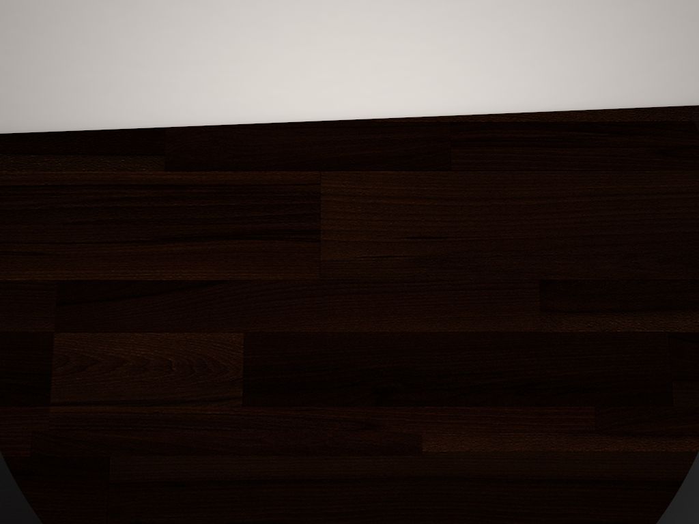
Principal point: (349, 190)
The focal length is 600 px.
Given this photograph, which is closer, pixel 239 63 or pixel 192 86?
pixel 239 63

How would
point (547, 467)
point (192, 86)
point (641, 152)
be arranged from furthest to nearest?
point (641, 152) → point (547, 467) → point (192, 86)

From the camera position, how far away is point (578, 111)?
49cm

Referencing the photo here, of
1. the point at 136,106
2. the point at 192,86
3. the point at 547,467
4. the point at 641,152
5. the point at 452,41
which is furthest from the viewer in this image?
the point at 641,152

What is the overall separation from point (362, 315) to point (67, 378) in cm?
23

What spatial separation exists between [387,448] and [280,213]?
0.65ft

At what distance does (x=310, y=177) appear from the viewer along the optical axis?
0.48 meters

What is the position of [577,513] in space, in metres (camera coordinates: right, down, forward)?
(0.17, 0.24, 0.45)

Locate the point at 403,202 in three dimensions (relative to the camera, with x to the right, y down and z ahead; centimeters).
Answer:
(4, 1, 48)

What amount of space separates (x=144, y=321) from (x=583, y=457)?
1.16 feet

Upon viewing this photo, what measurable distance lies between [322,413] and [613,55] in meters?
0.33

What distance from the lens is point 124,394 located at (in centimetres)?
46

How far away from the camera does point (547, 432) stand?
46 centimetres

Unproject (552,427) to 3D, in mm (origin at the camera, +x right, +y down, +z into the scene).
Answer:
(155, 181, 459)

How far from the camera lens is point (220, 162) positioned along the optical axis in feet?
1.58

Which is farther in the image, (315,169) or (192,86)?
(315,169)

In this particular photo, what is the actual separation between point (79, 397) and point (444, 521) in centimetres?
29

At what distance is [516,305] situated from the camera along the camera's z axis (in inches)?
18.5

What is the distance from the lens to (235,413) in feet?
1.51

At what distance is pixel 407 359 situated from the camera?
465 millimetres

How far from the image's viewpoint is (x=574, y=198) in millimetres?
479

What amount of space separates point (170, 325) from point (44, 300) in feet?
0.33
